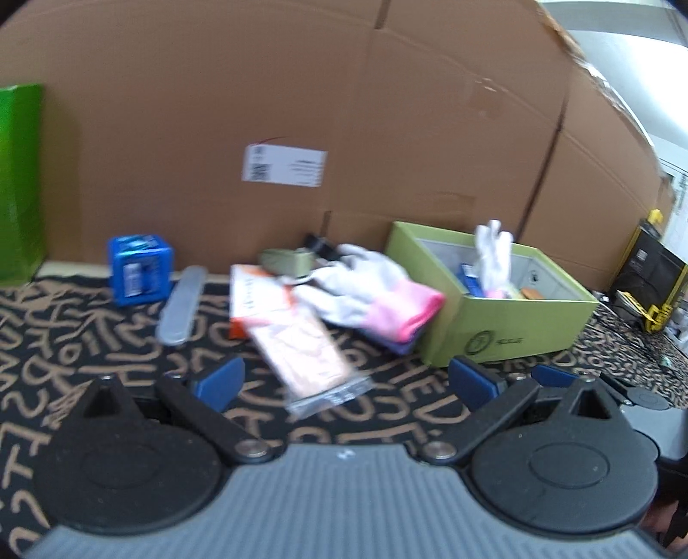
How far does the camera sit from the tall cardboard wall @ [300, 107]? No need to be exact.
0.29m, roughly.
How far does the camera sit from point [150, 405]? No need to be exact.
0.08m, roughly.
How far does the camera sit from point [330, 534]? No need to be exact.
0.04m, roughly.
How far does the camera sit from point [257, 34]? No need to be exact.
0.23m, roughly.
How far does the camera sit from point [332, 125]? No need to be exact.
0.31m, roughly.
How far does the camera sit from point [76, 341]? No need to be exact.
0.20m, roughly.
